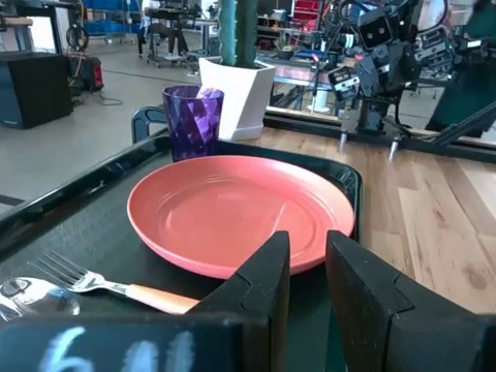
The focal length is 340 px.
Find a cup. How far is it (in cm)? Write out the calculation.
Position in the image: (193, 102)
Edges: (167, 124), (220, 116)
Size in pixels = √((220 − 167)² + (124 − 116)²) = 54 px
Actual size ≈ 7.7 cm
Depth = focal length × actual size ÷ size in pixels = 340 × 7.7 ÷ 54 = 48.5 cm
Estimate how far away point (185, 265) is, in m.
0.273
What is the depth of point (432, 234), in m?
0.422
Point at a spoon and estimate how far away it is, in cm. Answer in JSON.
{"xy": [28, 296], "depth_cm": 24.5}
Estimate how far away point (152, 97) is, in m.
4.225
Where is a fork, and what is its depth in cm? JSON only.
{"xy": [82, 280], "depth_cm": 28.7}
